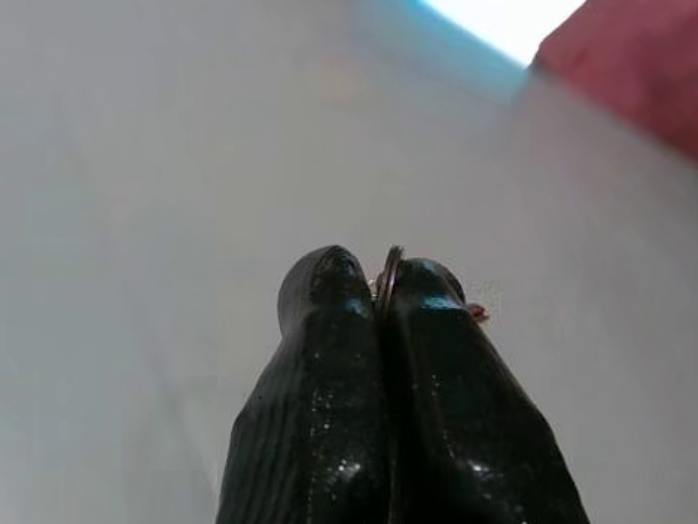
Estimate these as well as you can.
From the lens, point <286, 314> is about 85 millimetres away.
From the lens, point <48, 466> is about 118 millimetres away.
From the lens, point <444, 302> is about 81 millimetres away.
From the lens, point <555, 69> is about 900 millimetres away.
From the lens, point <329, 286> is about 81 millimetres away.
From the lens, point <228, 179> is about 221 millimetres away.
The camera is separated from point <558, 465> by 63 millimetres.
